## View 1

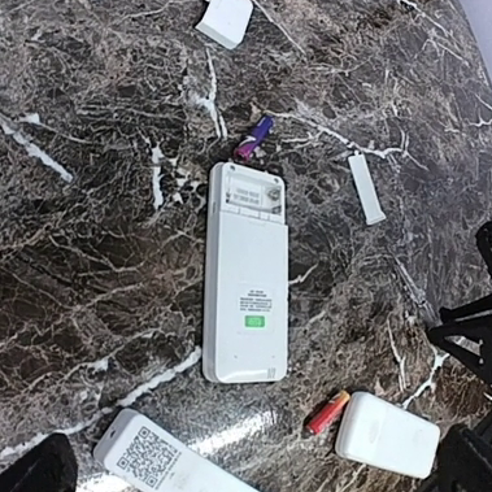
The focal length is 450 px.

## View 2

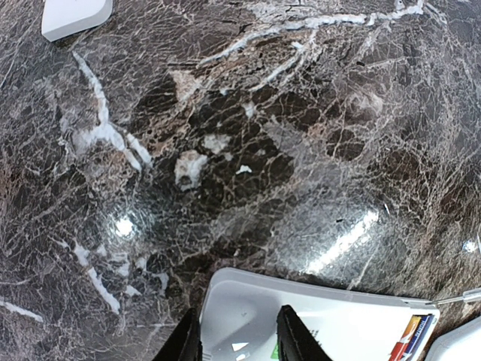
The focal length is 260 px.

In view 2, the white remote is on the left.
